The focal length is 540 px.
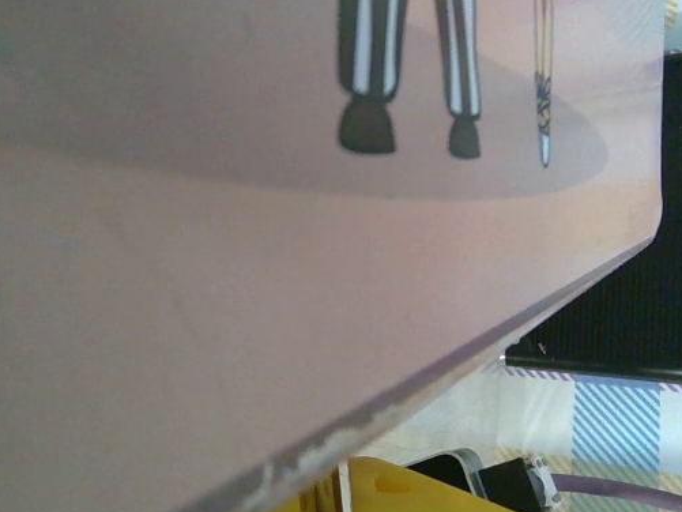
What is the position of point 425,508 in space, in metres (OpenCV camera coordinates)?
(0.011, 0.034, 0.070)

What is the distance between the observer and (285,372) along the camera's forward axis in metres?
0.07

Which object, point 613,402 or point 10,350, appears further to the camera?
point 613,402

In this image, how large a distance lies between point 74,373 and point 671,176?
21.07 inches

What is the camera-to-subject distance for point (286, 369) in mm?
67

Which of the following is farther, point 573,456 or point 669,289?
point 573,456

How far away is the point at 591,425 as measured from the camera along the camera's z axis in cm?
61.0

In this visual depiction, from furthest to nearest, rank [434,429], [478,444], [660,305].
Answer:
[478,444] > [660,305] > [434,429]

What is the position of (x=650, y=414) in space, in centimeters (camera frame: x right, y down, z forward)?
(34.5, 17.7, 58.9)

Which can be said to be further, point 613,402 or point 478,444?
point 613,402

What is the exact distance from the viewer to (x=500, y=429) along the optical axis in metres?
0.65

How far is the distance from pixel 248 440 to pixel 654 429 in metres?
0.65

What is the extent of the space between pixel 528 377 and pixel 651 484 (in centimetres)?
16.7

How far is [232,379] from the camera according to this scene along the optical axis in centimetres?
6.1

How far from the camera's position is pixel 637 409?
0.60 m

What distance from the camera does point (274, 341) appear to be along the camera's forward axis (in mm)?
65

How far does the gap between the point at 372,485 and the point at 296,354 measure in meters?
0.02

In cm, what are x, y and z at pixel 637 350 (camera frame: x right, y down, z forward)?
(25.3, 8.1, 45.2)

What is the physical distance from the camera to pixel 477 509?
0.07 meters

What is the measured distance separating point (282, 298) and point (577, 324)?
471mm

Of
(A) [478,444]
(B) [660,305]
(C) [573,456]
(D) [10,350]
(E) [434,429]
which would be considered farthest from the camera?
(C) [573,456]

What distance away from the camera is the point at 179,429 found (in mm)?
55
